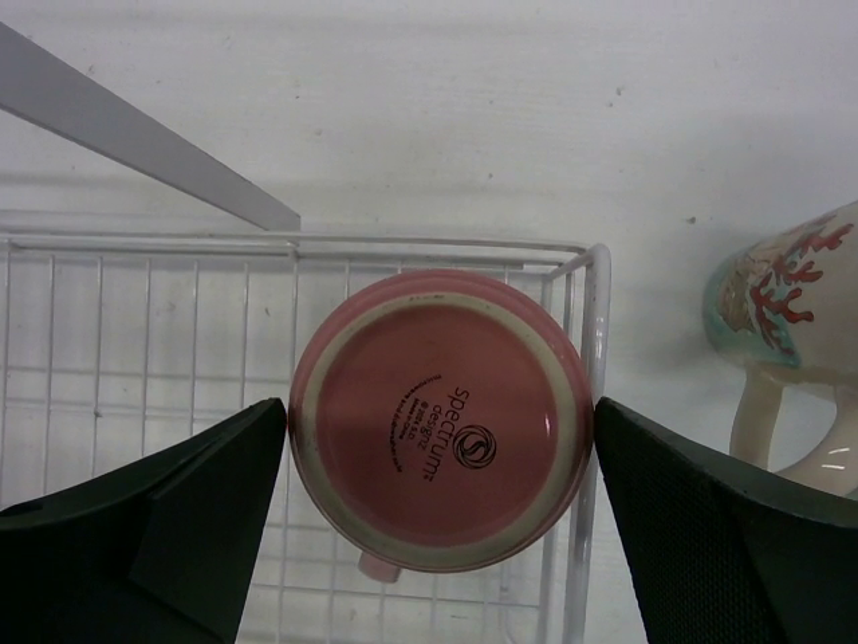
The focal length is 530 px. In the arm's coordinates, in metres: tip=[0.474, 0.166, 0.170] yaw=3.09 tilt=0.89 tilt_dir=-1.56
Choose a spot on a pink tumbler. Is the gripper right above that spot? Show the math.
Pink tumbler: at (440, 415)
Where the gripper would land: (434, 393)
Error right in the picture ≈ 0.001 m
Error up in the picture ≈ -0.005 m
Picture right, in the arm's axes = (cos(yaw), sin(yaw)) = (cos(3.09), sin(3.09)) = (-0.999, 0.052)
Picture up, in the arm's axes = (-sin(yaw), cos(yaw)) = (-0.052, -0.999)
Move = error right · picture right + error up · picture up = 0.001 · (-0.999, 0.052) + (-0.005) · (-0.052, -0.999) = (-0.001, 0.005) m
New position = tip + move = (0.474, 0.166) + (-0.001, 0.005) = (0.473, 0.171) m
Length of the move = √((-0.001)² + 0.005²) = 0.005 m
Lined up (within 0.02 m)? 0.005 < 0.02, so yes
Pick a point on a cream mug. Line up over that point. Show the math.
Cream mug: at (791, 322)
Where the gripper would land: (434, 393)
Error right in the picture ≈ 0.132 m
Error up in the picture ≈ 0.021 m
Picture right, in the arm's axes = (cos(yaw), sin(yaw)) = (cos(3.09), sin(3.09)) = (-0.999, 0.052)
Picture up, in the arm's axes = (-sin(yaw), cos(yaw)) = (-0.052, -0.999)
Move = error right · picture right + error up · picture up = 0.132 · (-0.999, 0.052) + 0.021 · (-0.052, -0.999) = (-0.133, -0.014) m
New position = tip + move = (0.474, 0.166) + (-0.133, -0.014) = (0.341, 0.152) m
Length of the move = √((-0.133)² + (-0.014)²) = 0.134 m
Lined up to begin with (within 0.02 m)? 0.134 ≥ 0.02, so no
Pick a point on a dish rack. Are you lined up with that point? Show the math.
Dish rack: at (134, 244)
Where the gripper would land: (434, 393)
Error right in the picture ≈ -0.194 m
Error up in the picture ≈ 0.071 m
Picture right, in the arm's axes = (cos(yaw), sin(yaw)) = (cos(3.09), sin(3.09)) = (-0.999, 0.052)
Picture up, in the arm's axes = (-sin(yaw), cos(yaw)) = (-0.052, -0.999)
Move = error right · picture right + error up · picture up = -0.194 · (-0.999, 0.052) + 0.071 · (-0.052, -0.999) = (0.190, -0.081) m
New position = tip + move = (0.474, 0.166) + (0.190, -0.081) = (0.664, 0.085) m
Length of the move = √(0.190² + (-0.081)²) = 0.207 m
Lined up (within 0.02 m)? 0.207 ≥ 0.02, so no
